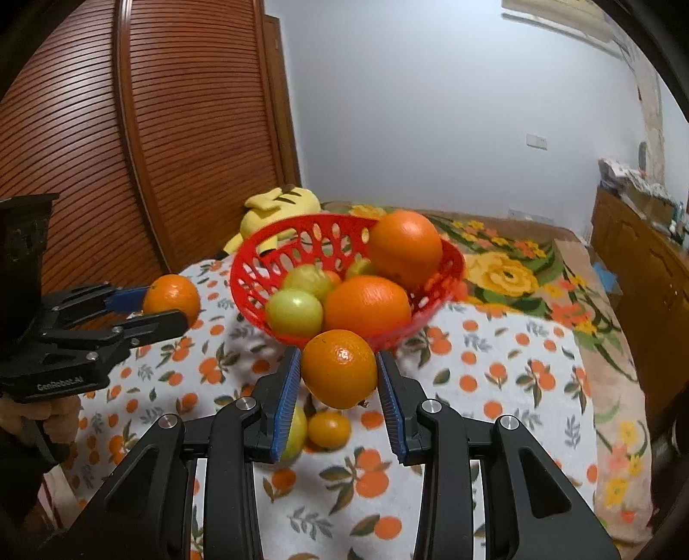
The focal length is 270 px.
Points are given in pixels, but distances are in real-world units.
Question: How far off is point [405, 491] from point [546, 311]?
Answer: 76.9 cm

Question: how much deeper in the frame is point [322, 185] than point [488, 375]
Answer: 203.8 cm

Question: Camera-to-point [184, 434] range?
Answer: 6.3 cm

